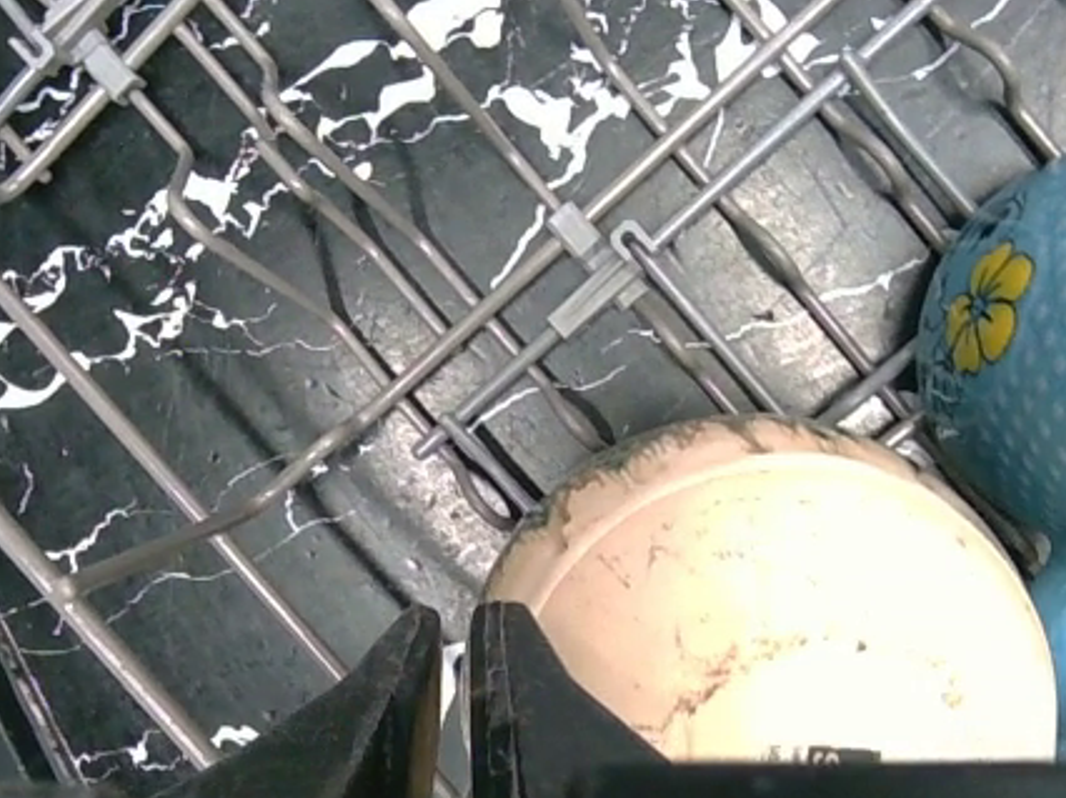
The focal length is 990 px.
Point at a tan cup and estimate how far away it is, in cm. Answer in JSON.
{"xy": [769, 589], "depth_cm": 13.7}
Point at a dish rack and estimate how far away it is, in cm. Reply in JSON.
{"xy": [606, 256], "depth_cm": 22.4}
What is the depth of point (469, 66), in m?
0.23
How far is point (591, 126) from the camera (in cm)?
22.5
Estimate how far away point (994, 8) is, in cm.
20.9
